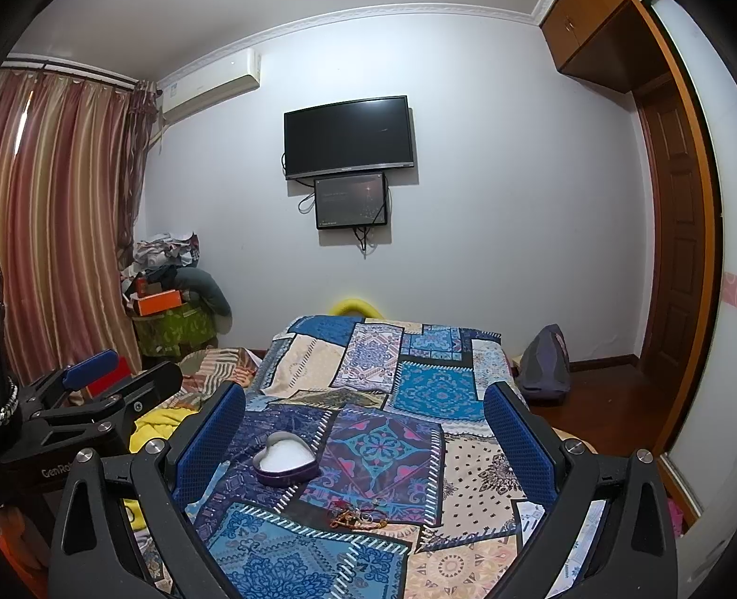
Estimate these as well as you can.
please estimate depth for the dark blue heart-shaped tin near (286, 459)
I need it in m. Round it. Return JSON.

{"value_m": 0.4}

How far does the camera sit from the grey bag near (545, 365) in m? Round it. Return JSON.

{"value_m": 1.3}

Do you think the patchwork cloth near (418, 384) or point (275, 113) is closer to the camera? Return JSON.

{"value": "patchwork cloth near (418, 384)"}

